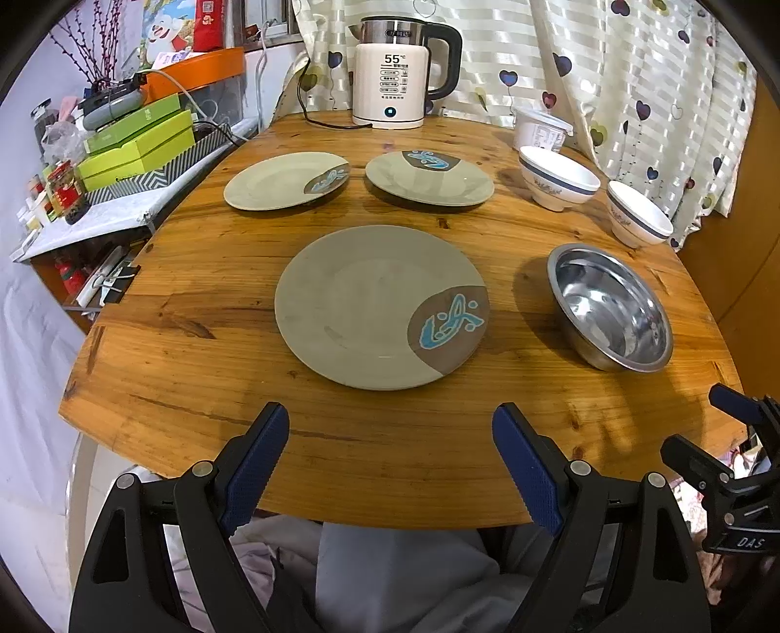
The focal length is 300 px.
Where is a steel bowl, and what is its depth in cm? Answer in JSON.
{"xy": [613, 319], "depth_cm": 21.1}
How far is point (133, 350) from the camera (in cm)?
17.9
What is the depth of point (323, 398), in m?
0.17
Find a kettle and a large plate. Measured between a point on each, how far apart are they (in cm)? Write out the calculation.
Kettle: pixel (391, 93), depth: about 41.9 cm
Large plate: pixel (380, 306), depth: about 21.0 cm
Gap across the image: about 40.6 cm
Depth gap = 41.9 - 21.0 = 20.9 cm
Distance = sqrt(gap across the image^2 + depth gap^2) = sqrt(40.6^2 + 20.9^2) = 45.7 cm
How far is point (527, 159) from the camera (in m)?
0.28
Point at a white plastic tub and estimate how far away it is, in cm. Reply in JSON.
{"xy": [537, 128], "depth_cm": 39.1}
